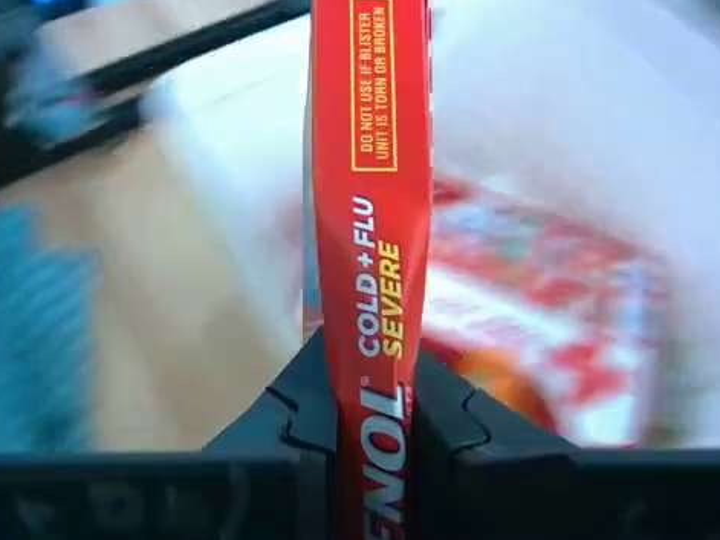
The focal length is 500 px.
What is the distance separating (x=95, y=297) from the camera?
38.7 cm

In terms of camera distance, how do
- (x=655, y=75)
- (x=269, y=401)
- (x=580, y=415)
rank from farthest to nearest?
1. (x=655, y=75)
2. (x=580, y=415)
3. (x=269, y=401)

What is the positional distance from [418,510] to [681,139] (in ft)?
1.248

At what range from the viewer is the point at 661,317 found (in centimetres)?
34.1

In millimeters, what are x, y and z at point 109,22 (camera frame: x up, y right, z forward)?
(267, -270, 512)

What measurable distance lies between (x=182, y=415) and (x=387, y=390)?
33.5 centimetres

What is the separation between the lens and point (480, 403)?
71mm

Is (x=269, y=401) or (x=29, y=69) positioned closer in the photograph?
(x=269, y=401)

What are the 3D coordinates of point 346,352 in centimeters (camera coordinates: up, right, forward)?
(-1.1, -0.2, 6.9)

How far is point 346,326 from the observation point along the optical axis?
0.228 feet

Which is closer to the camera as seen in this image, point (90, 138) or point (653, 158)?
point (653, 158)

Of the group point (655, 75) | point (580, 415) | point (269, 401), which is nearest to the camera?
point (269, 401)

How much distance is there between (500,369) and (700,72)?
0.886 feet

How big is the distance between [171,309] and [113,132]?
0.640 feet

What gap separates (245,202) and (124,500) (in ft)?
1.279

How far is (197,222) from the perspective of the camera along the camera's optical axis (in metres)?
0.433

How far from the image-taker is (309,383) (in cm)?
7.6

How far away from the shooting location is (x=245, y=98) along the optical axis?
1.474 feet

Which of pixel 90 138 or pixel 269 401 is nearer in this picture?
pixel 269 401

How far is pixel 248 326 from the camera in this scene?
1.306 feet

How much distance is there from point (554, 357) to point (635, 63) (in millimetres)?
234

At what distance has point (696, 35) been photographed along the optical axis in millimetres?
394

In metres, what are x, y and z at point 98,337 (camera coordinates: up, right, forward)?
(-0.053, -0.206, 0.375)
